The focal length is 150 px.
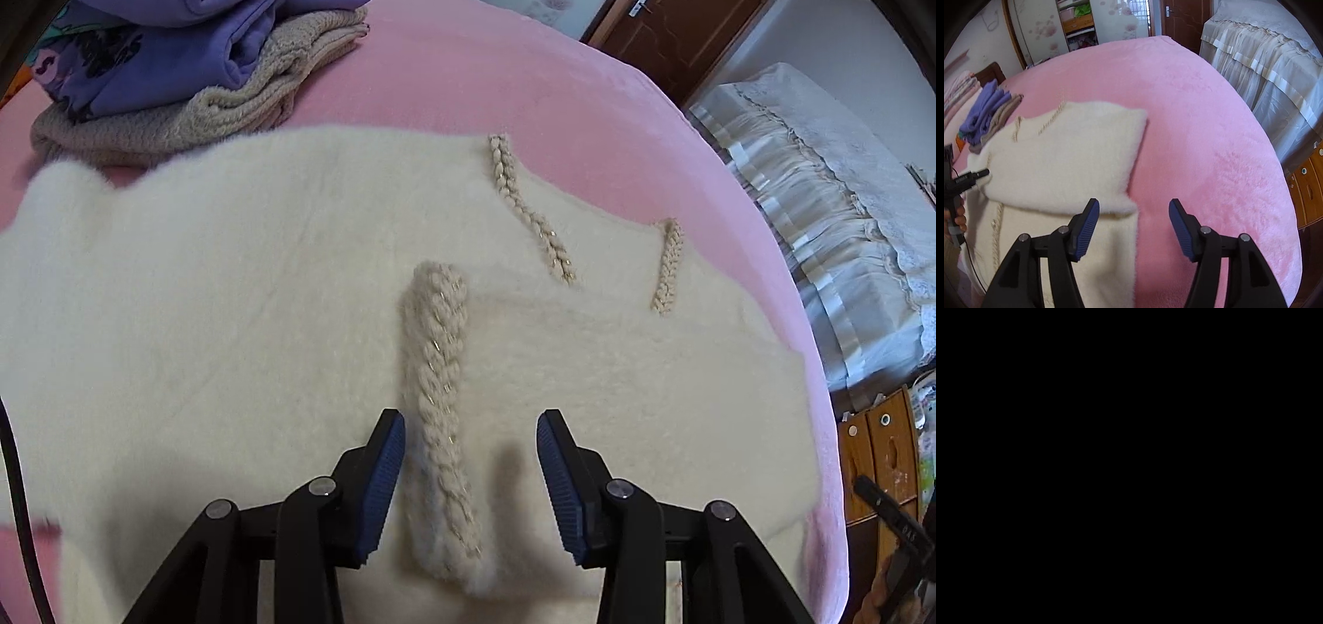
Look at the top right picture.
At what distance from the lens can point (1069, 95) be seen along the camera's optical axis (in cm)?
38.6

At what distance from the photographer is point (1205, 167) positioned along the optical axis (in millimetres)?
198

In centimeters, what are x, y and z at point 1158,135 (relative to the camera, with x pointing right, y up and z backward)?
(4.2, 4.6, -24.0)

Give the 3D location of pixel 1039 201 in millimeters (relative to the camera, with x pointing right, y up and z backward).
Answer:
(-154, -62, -192)

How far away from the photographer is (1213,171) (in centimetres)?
19.3

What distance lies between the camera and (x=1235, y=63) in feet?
2.165

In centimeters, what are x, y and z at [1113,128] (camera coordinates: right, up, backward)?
(-3.5, 6.1, -24.5)

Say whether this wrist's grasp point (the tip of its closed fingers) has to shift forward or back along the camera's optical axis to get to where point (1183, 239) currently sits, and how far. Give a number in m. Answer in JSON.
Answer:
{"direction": "back", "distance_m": 0.051}

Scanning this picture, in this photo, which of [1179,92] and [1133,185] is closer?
[1133,185]

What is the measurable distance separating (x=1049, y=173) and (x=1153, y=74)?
388 millimetres

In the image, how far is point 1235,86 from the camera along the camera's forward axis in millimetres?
752

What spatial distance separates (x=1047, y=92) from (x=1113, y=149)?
465mm

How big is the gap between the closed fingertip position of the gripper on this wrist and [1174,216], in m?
0.040

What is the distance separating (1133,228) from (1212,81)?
0.432 metres

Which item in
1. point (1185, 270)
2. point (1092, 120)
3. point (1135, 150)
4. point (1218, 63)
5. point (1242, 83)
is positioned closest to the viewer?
point (1185, 270)

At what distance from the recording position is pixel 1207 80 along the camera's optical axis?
0.337 meters

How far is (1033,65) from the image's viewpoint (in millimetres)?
1288

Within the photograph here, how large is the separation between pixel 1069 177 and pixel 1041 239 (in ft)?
0.500

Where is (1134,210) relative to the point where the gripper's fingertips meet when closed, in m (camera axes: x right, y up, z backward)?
(0.000, -0.023, -0.045)

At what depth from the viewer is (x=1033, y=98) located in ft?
1.496

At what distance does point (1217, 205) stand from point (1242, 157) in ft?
0.351

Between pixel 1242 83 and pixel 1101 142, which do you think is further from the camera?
pixel 1242 83

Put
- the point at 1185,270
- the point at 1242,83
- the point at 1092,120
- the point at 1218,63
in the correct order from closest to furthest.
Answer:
the point at 1185,270 < the point at 1092,120 < the point at 1242,83 < the point at 1218,63

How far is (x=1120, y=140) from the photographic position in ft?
0.745

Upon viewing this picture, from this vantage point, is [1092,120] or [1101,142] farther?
[1092,120]

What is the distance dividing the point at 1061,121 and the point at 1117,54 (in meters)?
0.550

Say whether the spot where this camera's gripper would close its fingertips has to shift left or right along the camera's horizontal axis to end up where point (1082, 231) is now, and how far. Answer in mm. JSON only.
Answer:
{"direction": "left", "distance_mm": 32}
